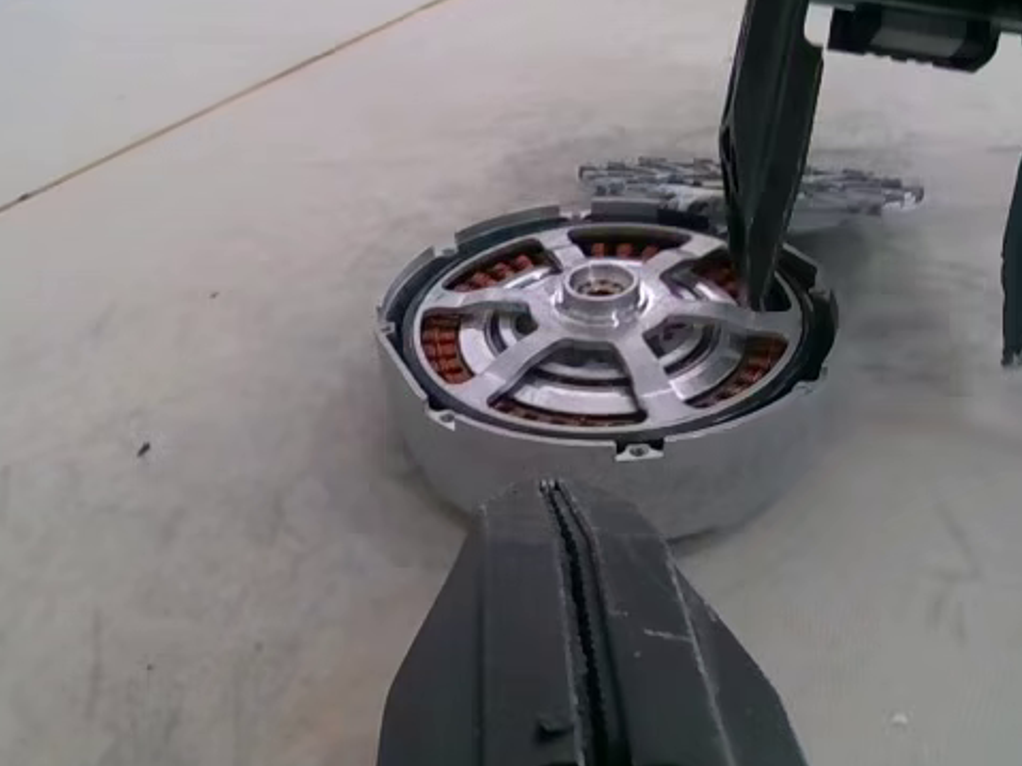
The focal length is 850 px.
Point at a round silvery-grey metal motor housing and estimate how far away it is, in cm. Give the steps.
Pixel: (572, 344)
Edge pixels: (377, 332), (823, 392)
Span in the image = sqrt((823 - 377)^2 + (392 - 332)^2) = 450 px
Physical span: about 8.0 cm
Distance = focal length * physical span / span in the image = 850 * 8.0 / 450 = 15.1 cm
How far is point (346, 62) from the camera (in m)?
0.377
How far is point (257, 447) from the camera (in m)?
0.171
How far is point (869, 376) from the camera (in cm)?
17.3
